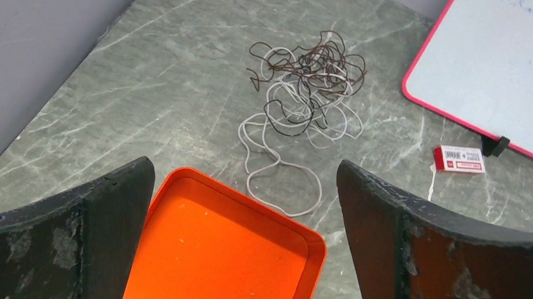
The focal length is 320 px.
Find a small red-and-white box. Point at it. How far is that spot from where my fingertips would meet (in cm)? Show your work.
Where the fingertips would meet: at (244, 163), depth ≈ 14.9 cm
Small red-and-white box: at (456, 158), depth ≈ 45.1 cm
Ahead = object depth − fingertip depth = 45.1 − 14.9 = 30.2 cm
Right of the fingertips ≈ 29.4 cm
Down from the fingertips ≈ 3.0 cm
Total distance = √(ahead² + right² + down²) = √(30.2² + 29.4² + 3.0²) = 42.3 cm
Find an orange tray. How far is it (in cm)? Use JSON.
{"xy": [224, 249], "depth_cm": 35.7}
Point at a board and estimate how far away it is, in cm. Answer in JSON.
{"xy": [486, 76], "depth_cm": 45.2}
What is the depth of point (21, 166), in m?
0.346
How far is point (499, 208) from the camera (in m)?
0.454
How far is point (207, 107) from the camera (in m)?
0.419
